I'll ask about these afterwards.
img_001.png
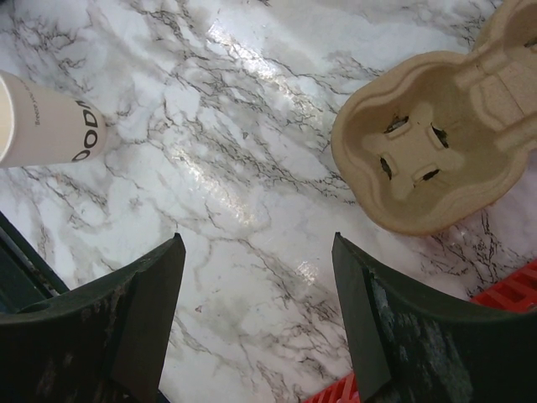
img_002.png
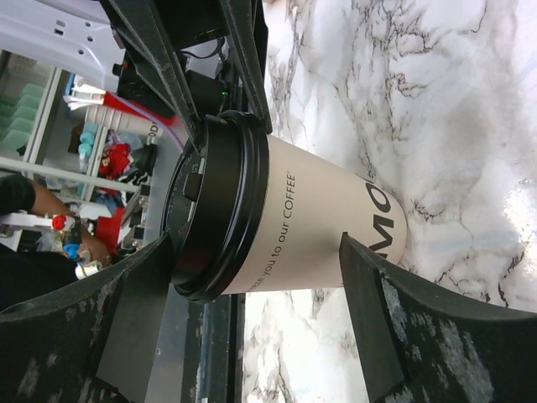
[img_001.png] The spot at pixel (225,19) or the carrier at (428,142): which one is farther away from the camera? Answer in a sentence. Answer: Ranking the spot at pixel (225,19) and the carrier at (428,142) by depth, the farther comes out as the spot at pixel (225,19).
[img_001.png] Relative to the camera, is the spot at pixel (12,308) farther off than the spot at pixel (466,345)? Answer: yes
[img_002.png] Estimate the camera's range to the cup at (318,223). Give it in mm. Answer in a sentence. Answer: From where the picture was taken, the cup at (318,223) is about 143 mm away.
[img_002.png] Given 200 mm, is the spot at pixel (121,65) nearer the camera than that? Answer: no
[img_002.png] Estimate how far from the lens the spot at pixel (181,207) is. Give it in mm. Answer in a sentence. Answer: The spot at pixel (181,207) sits 154 mm from the camera.
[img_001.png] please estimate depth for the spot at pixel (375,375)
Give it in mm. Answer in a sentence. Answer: As far as I can tell, the spot at pixel (375,375) is 92 mm from the camera.
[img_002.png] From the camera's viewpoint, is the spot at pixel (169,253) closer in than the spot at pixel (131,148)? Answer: yes
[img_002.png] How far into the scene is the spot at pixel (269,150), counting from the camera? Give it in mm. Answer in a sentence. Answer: From the lens, the spot at pixel (269,150) is about 135 mm away.
